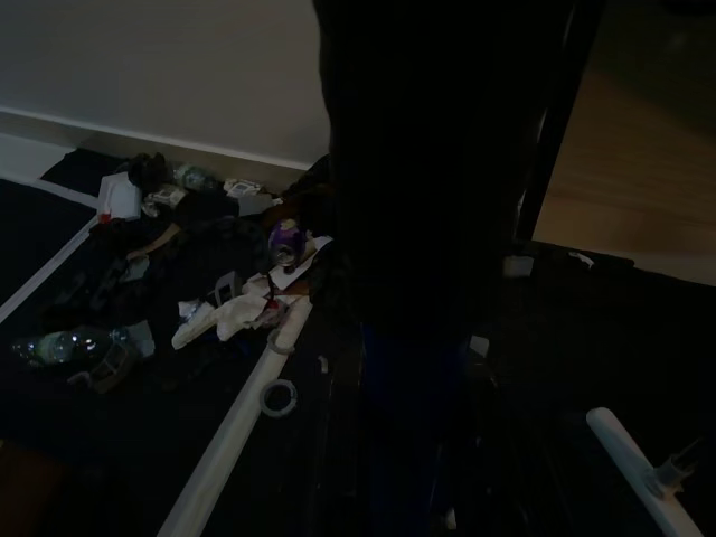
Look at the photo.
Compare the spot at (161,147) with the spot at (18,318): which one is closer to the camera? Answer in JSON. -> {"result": "spot at (18,318)"}
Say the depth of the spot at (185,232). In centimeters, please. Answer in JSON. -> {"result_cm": 100.7}
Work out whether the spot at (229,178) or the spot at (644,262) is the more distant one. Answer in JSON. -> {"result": "spot at (229,178)"}
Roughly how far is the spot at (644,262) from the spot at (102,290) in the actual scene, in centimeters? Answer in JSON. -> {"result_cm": 107.2}
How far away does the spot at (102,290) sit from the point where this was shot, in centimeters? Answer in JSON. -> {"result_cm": 93.0}
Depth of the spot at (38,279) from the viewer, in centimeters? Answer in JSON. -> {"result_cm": 99.7}
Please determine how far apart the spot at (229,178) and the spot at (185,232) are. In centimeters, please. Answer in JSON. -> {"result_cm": 18.7}
